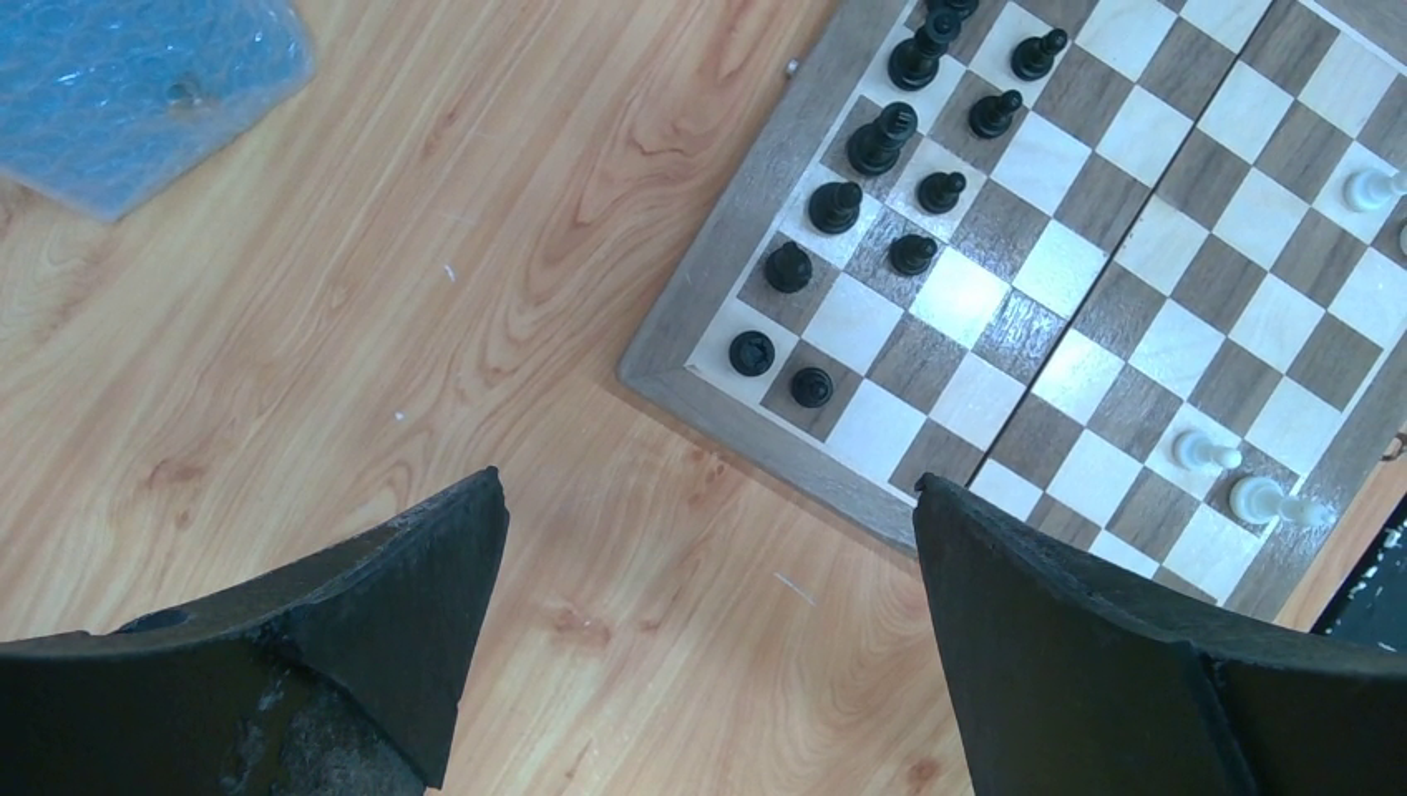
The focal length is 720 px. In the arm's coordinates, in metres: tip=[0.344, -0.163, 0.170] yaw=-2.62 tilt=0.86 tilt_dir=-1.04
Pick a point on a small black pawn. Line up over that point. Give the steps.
Small black pawn: at (994, 108)
Going straight down, the gripper lands at: (712, 437)
Gap right in the image ~ 0.104 m
Gap up in the image ~ 0.126 m
Image right, in the arm's axes = (cos(yaw), sin(yaw)) = (cos(-2.62), sin(-2.62)) = (-0.867, -0.498)
Image up, in the arm's axes = (-sin(yaw), cos(yaw)) = (0.498, -0.867)
Move = gap right * image right + gap up * image up = 0.104 * (-0.867, -0.498) + 0.126 * (0.498, -0.867) = (-0.027, -0.161) m
Target = tip + move = (0.344, -0.163) + (-0.027, -0.161) = (0.317, -0.324) m
Distance to move = sqrt((-0.027)**2 + (-0.161)**2) = 0.163 m
Lined up before moving (within 0.02 m)? 0.163 >= 0.02, so no
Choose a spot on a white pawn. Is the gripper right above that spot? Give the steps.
White pawn: at (1198, 455)
Going straight down, the gripper lands at: (712, 437)
Gap right in the image ~ 0.192 m
Gap up in the image ~ -0.004 m
Image right, in the arm's axes = (cos(yaw), sin(yaw)) = (cos(-2.62), sin(-2.62)) = (-0.867, -0.498)
Image up, in the arm's axes = (-sin(yaw), cos(yaw)) = (0.498, -0.867)
Move = gap right * image right + gap up * image up = 0.192 * (-0.867, -0.498) + (-0.004) * (0.498, -0.867) = (-0.168, -0.092) m
Target = tip + move = (0.344, -0.163) + (-0.168, -0.092) = (0.176, -0.255) m
Distance to move = sqrt((-0.168)**2 + (-0.092)**2) = 0.192 m
Lined up (within 0.02 m)? 0.192 >= 0.02, so no
